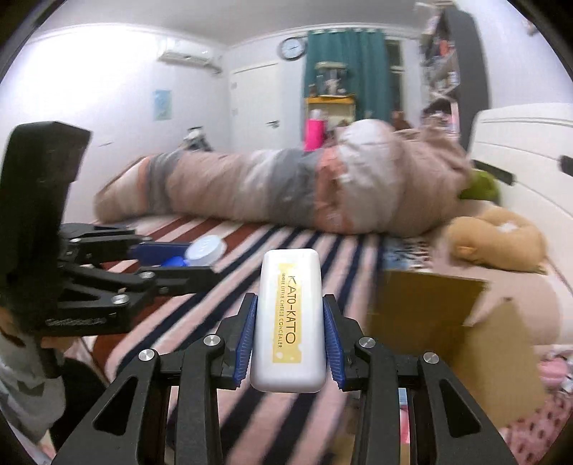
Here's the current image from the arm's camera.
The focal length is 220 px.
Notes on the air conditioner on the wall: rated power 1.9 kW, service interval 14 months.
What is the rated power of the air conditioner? The air conditioner's rated power is 1.9 kW.
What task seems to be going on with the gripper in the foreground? The gripper seems to be holding a white bottle with a yellow label, perhaps to put it in the open box nearby.
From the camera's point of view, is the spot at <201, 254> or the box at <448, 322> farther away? Probably the box.
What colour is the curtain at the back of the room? The curtain is teal.
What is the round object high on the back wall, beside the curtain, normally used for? It is a clock, which is used for telling the time.
